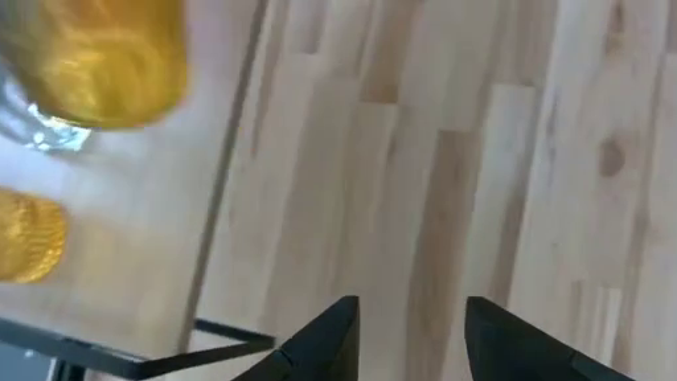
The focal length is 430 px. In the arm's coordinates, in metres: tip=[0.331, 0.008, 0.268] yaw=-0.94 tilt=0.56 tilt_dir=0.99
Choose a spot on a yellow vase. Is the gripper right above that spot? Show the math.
Yellow vase: at (11, 225)
Where the gripper would land: (461, 316)
Offset right in the image ≈ -0.263 m
Offset up in the image ≈ 0.054 m
Image right, in the arm's axes = (cos(yaw), sin(yaw)) = (cos(-0.94), sin(-0.94)) = (0.590, -0.808)
Image up, in the arm's axes = (-sin(yaw), cos(yaw)) = (0.808, 0.590)
Move = offset right × image right + offset up × image up = -0.263 × (0.590, -0.808) + 0.054 × (0.808, 0.590) = (-0.112, 0.244) m
Target = tip + move = (0.331, 0.008) + (-0.112, 0.244) = (0.219, 0.252) m
Distance to move = √((-0.112)² + 0.244²) = 0.268 m
Lined up (within 0.02 m)? 0.268 ≥ 0.02, so no
